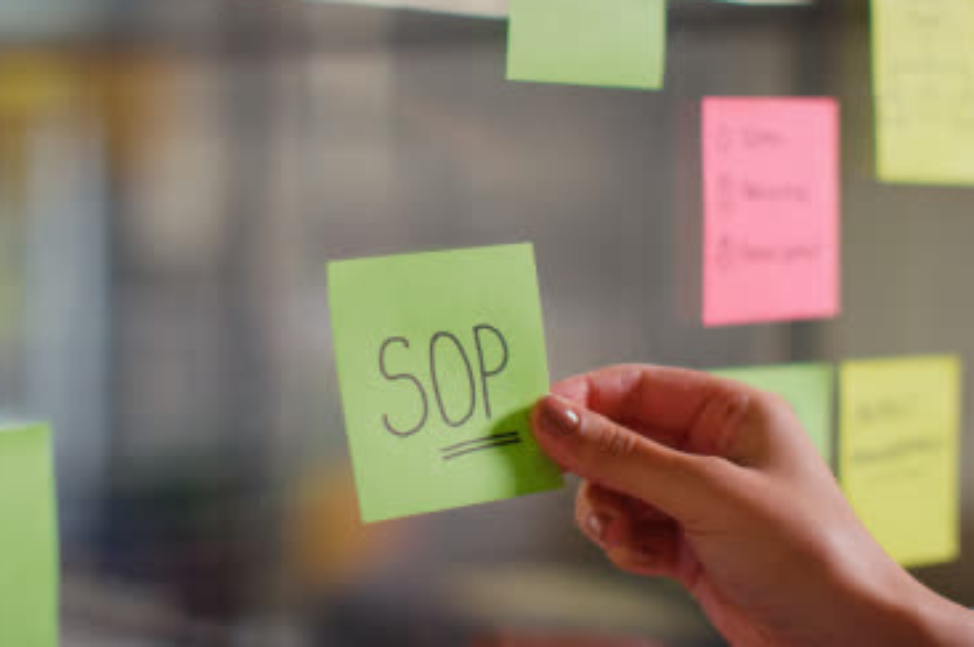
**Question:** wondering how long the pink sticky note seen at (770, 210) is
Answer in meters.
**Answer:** 0.076 m, roughly.

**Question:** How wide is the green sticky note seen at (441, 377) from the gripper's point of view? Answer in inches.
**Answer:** Somewhere near 2.9 in.

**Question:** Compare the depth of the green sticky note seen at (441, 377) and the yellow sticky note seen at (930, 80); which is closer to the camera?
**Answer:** I'd say the green sticky note.

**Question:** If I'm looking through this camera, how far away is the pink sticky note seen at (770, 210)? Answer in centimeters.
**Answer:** About 37.2 cm from the camera.

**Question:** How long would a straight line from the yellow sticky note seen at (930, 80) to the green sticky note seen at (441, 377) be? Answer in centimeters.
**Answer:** They're about 22.2 cm apart.

